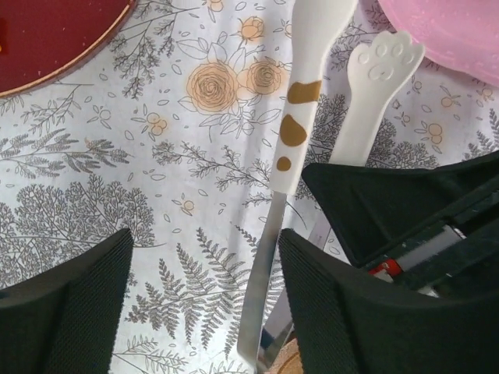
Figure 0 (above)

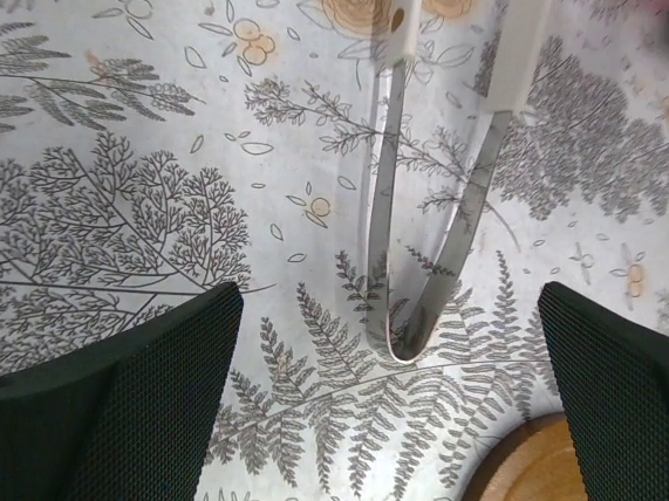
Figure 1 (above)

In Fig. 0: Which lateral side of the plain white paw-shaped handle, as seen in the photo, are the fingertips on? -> left
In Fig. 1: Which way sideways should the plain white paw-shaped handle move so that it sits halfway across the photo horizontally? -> left
